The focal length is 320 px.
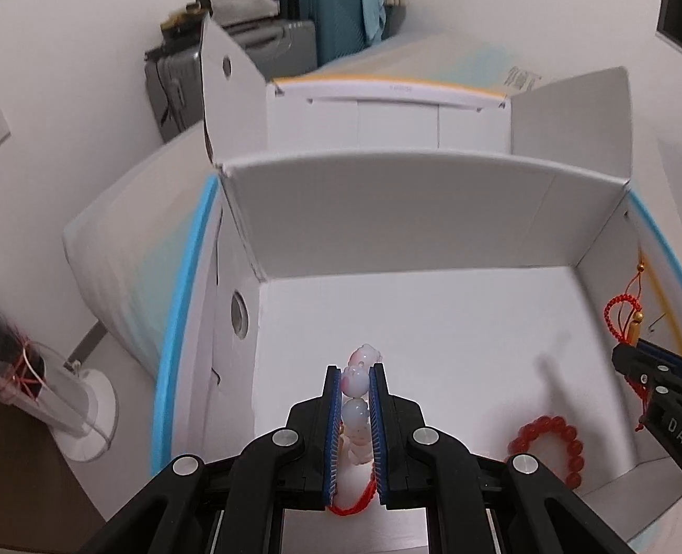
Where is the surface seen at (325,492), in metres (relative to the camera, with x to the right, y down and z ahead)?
(-0.004, 0.046, 0.058)

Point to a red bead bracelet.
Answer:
[549, 441]

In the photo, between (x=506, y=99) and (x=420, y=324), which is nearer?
(x=420, y=324)

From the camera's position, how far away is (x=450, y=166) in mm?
194

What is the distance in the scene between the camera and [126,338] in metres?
0.305

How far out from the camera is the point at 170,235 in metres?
0.312

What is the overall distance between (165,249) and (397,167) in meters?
0.247

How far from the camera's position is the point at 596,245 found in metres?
0.244

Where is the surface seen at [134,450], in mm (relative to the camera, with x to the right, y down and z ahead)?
(-569, 453, 646)

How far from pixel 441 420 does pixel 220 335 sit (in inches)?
6.23

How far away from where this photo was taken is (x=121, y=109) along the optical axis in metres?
0.634

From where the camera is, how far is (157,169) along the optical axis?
0.392m

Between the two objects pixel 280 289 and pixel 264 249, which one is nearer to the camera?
pixel 264 249

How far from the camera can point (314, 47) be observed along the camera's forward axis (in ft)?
2.572

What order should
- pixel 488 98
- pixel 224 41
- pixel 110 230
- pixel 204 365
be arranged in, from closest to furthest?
pixel 204 365
pixel 224 41
pixel 110 230
pixel 488 98

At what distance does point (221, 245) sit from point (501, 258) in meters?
0.236

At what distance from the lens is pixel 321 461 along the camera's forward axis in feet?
0.216

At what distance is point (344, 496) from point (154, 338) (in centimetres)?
22.2
